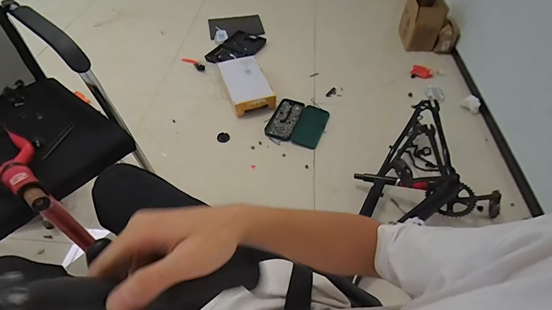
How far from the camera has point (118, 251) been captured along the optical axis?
0.232 metres

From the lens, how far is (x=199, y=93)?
1.546 m

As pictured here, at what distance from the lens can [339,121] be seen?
1.511 m

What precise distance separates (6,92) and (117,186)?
0.515m

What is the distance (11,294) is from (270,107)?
133.5 centimetres

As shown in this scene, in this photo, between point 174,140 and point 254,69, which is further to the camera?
point 254,69

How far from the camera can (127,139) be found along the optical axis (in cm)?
80.0

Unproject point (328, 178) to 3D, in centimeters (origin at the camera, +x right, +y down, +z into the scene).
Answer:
(21.1, 9.3, 126.2)

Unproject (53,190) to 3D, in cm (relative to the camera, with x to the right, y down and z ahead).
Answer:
(-51.7, 8.2, 73.3)

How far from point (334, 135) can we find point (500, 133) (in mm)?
633

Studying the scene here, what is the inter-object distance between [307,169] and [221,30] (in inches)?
42.07

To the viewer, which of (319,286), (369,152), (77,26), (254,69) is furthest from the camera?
(77,26)

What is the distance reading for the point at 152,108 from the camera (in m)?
1.468

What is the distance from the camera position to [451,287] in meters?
0.275

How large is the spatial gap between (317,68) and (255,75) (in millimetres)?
373

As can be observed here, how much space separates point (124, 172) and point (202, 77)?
107.3 centimetres

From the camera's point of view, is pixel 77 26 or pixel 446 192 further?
pixel 77 26

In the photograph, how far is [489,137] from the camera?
1.375 meters

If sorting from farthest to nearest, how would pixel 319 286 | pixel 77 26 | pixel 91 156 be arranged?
pixel 77 26 → pixel 91 156 → pixel 319 286

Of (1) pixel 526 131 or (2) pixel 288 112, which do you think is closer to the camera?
(1) pixel 526 131

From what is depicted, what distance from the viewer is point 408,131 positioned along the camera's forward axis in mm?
1322

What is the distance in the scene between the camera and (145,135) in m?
1.385

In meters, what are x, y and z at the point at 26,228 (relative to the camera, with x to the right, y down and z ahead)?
(-0.850, 0.252, 1.075)
